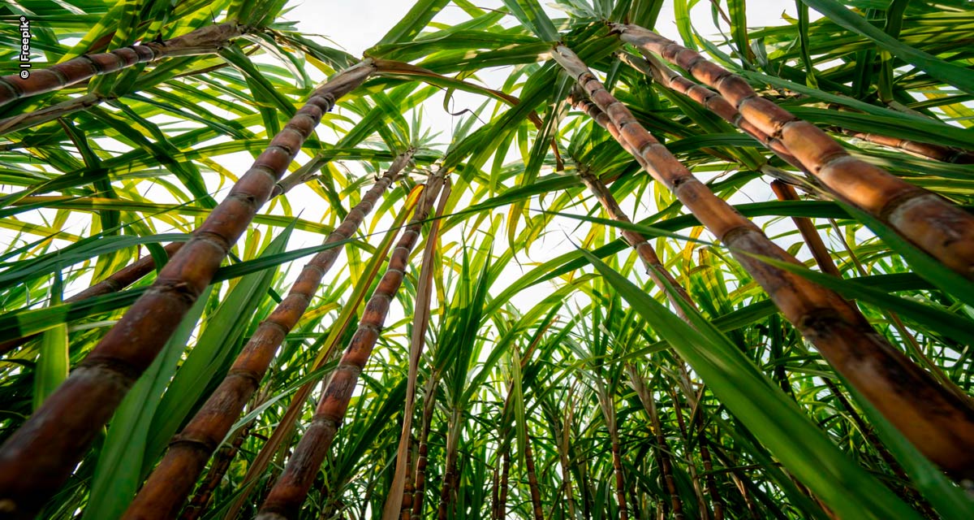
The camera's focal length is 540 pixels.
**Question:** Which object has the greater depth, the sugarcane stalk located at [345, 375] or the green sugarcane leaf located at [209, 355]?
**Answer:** The sugarcane stalk.

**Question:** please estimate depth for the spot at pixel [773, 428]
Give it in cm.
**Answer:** 90.9 cm.

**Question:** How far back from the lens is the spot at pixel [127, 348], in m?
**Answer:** 0.916 m.

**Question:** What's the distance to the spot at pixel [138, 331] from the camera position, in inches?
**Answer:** 36.8 in.

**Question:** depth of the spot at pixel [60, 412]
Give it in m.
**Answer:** 0.810 m.

